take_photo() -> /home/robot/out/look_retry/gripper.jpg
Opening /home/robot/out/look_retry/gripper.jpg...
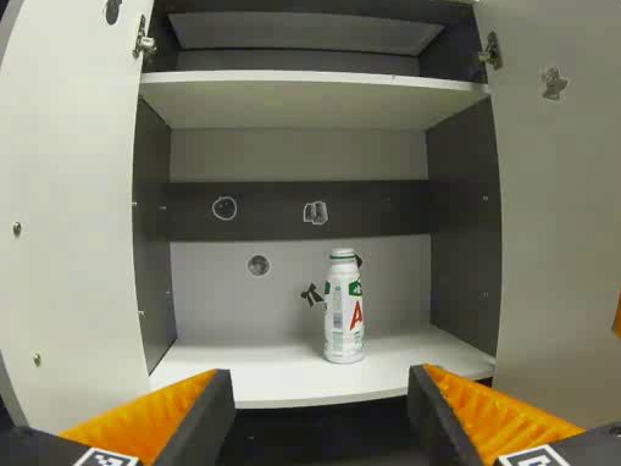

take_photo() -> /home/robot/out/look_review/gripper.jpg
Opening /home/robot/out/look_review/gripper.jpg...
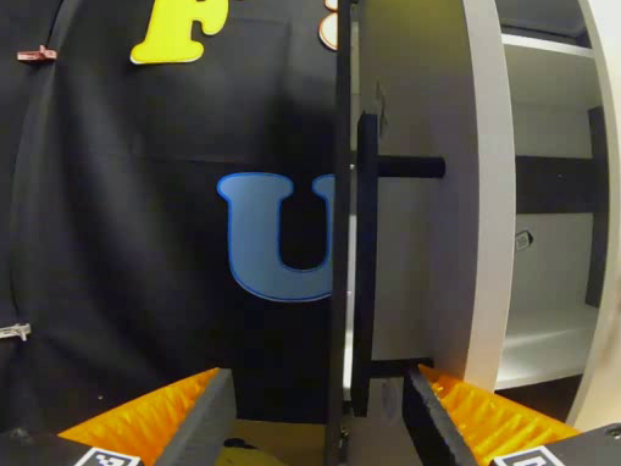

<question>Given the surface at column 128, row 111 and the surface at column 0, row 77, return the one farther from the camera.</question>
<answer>The surface at column 128, row 111</answer>
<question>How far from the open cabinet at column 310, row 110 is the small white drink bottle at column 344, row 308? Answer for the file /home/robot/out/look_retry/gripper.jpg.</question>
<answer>358 millimetres</answer>
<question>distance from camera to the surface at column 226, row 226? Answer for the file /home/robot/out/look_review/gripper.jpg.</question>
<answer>874 millimetres</answer>
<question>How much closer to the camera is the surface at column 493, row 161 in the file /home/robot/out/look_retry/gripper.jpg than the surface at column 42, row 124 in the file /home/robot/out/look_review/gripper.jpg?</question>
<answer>189 millimetres</answer>
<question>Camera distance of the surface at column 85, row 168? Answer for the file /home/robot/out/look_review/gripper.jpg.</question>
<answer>780 millimetres</answer>
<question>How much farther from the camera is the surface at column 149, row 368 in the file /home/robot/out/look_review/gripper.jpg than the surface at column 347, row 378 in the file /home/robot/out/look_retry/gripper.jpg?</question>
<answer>333 millimetres</answer>
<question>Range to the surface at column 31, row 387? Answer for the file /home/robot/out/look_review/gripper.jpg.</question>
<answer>684 millimetres</answer>
